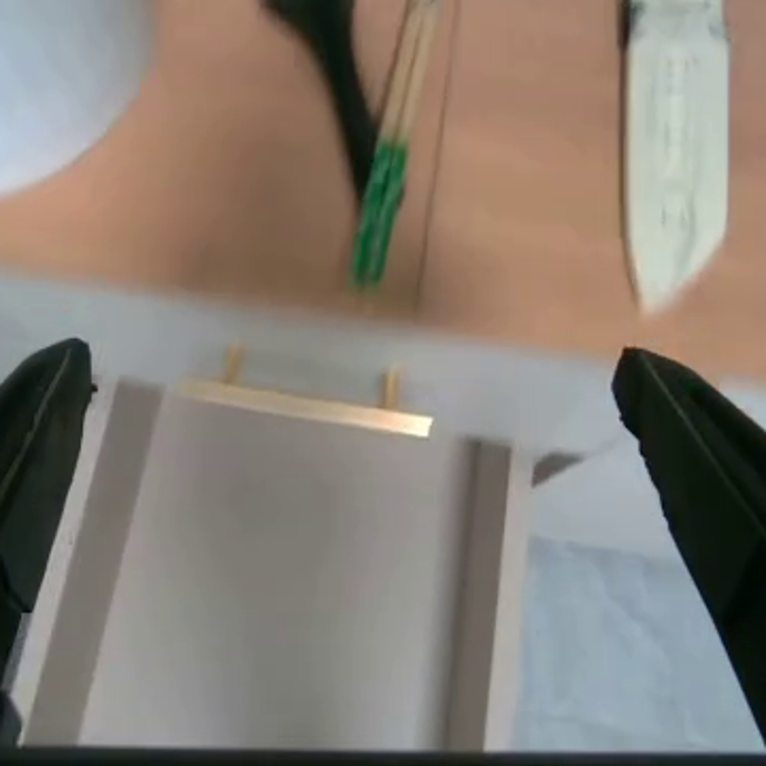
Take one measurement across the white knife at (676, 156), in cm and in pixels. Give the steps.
Real span ≈ 5.1 cm
Edges: (622, 156), (728, 156)
Apparent span = 728 − 622 = 106 px
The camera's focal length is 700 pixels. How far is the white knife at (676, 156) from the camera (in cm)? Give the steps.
Depth = focal length × real span / apparent span = 700 × 5.1 / 106 = 33.7 cm
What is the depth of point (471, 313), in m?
0.296
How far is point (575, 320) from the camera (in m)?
0.294
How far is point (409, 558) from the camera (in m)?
0.647
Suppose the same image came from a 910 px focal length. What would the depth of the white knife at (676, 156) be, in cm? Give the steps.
Depth = focal length × real span / apparent span = 910 × 5.1 / 106 = 43.8 cm
